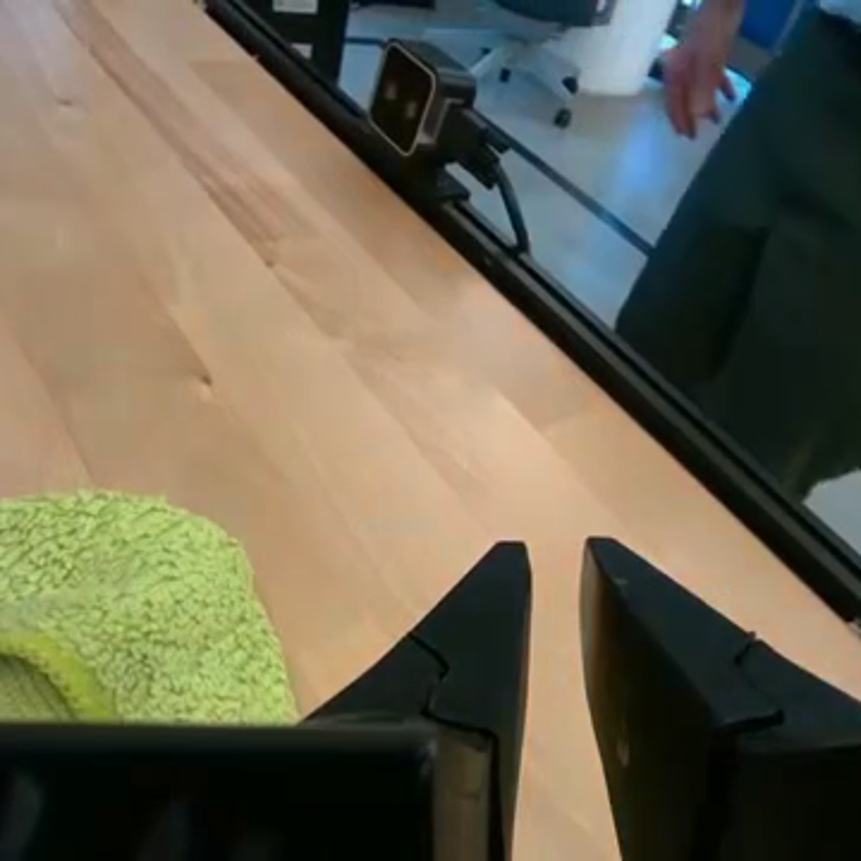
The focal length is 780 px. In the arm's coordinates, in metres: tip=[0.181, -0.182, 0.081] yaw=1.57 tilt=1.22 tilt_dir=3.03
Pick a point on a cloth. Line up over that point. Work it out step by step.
Cloth: at (49, 608)
Spot straight below the gripper: (411, 835)
Error right in the image ~ -0.079 m
Error up in the image ~ 0.019 m
Image right, in the arm's axes = (cos(yaw), sin(yaw)) = (cos(1.57), sin(1.57)) = (0.001, 1.000)
Image up, in the arm's axes = (-sin(yaw), cos(yaw)) = (-1.000, 0.001)
Move = error right * image right + error up * image up = -0.079 * (0.001, 1.000) + 0.019 * (-1.000, 0.001) = (-0.019, -0.079) m
Goal = tip + move = (0.181, -0.182) + (-0.019, -0.079) = (0.162, -0.261) m
Length of the move = sqrt((-0.019)**2 + (-0.079)**2) = 0.081 m
Lined up to begin with (within 0.02 m)? 0.081 >= 0.02, so no
